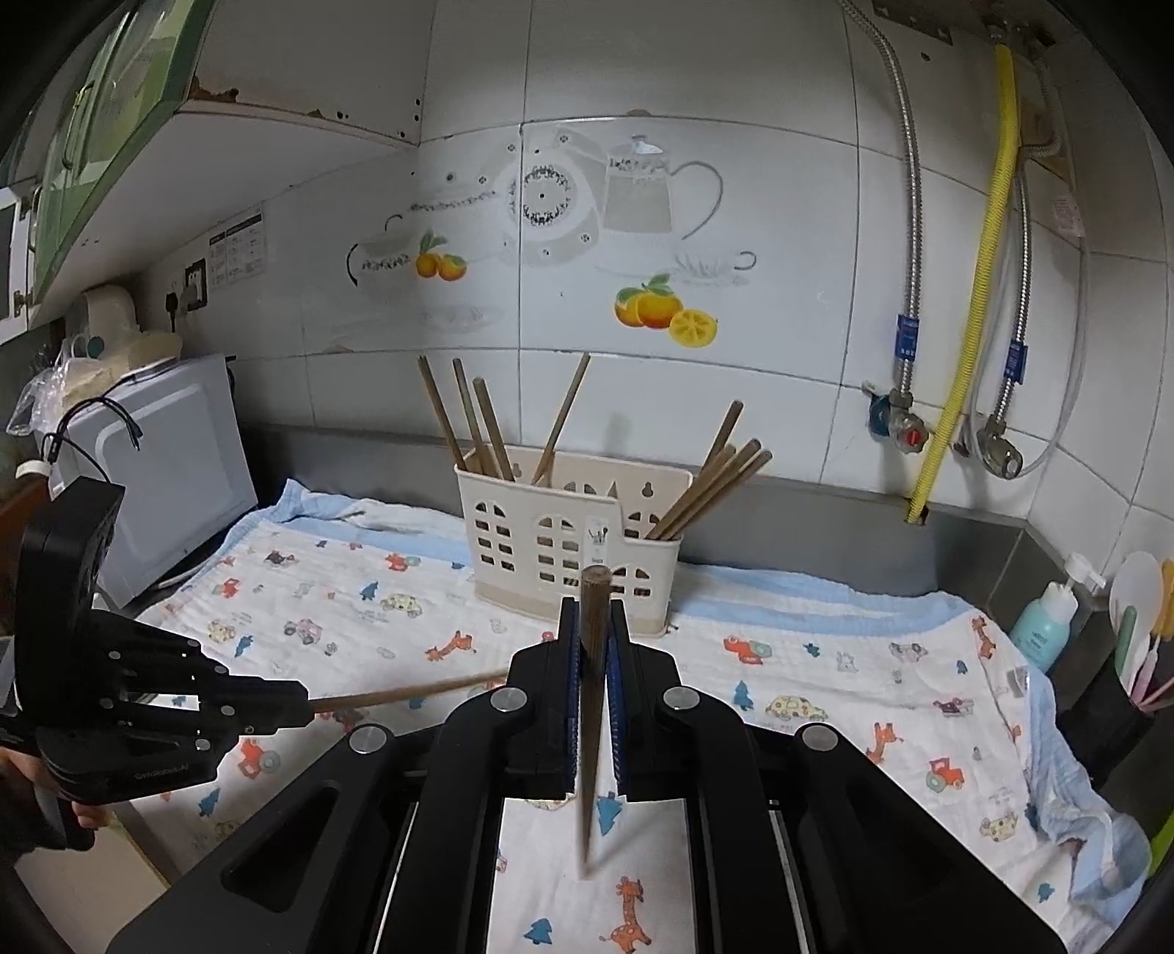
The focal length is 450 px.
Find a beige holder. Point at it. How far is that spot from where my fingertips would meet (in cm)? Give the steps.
Where the fingertips would meet: at (589, 623), depth ≈ 12.9 cm
Beige holder: at (532, 538), depth ≈ 37.7 cm
Forward = object depth - fingertip depth = 37.7 - 12.9 = 24.8 cm
Right of the fingertips ≈ -4.6 cm
Down from the fingertips ≈ -0.4 cm
Straight-line distance = √(forward² + right² + down²) = √(24.8² + (-4.6)² + (-0.4)²) = 25.2 cm
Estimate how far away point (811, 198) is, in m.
0.31
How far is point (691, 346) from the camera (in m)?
0.41
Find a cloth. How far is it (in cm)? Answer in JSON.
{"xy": [919, 680], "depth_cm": 32.0}
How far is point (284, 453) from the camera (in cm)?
57.4
